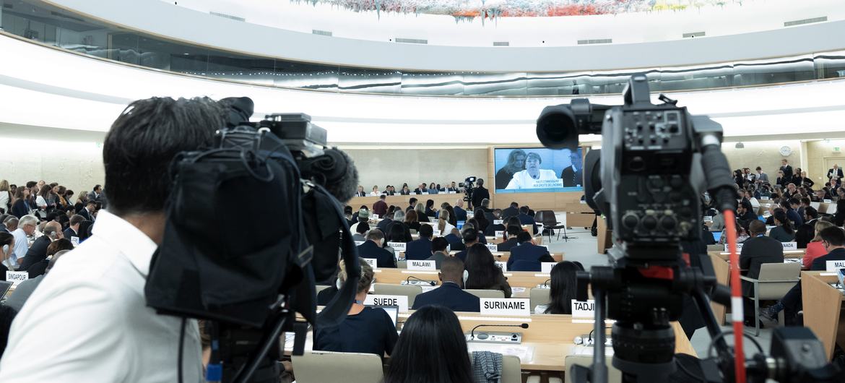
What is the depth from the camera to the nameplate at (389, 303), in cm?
473.0
